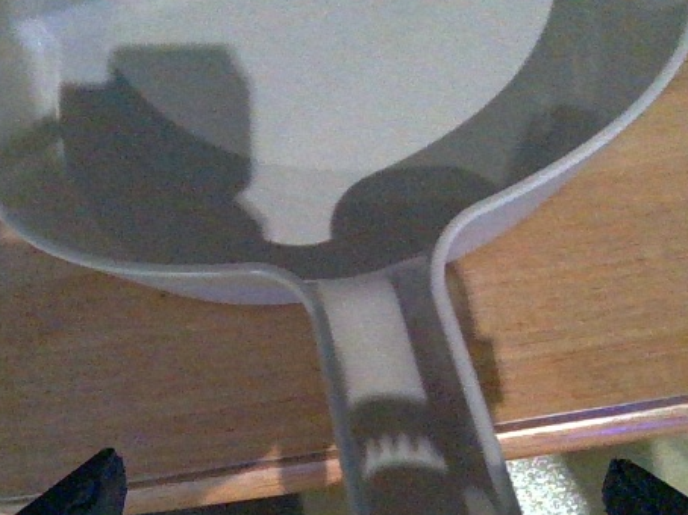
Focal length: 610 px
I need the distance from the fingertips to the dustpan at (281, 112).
16.0 centimeters

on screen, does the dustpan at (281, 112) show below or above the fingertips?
above

